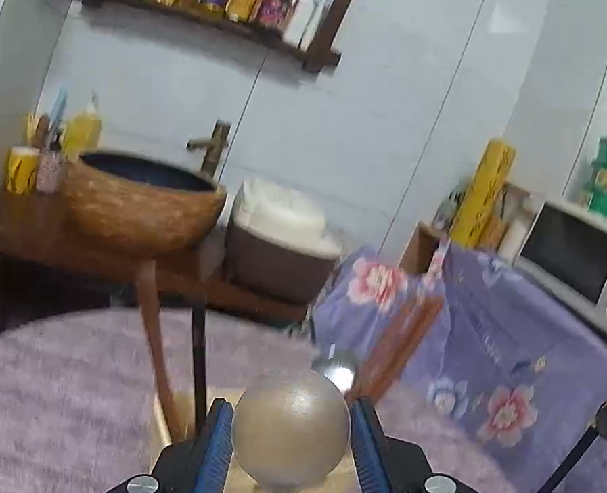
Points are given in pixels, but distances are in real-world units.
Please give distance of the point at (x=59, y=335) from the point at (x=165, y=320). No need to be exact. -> 17 centimeters.
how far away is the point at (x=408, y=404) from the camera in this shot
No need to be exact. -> 62 centimeters.
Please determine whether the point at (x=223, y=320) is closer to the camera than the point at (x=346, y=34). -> Yep.
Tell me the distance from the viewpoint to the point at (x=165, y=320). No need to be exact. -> 60 centimeters.
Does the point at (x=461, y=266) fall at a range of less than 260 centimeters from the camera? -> Yep.
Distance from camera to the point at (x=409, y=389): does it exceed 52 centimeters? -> Yep.
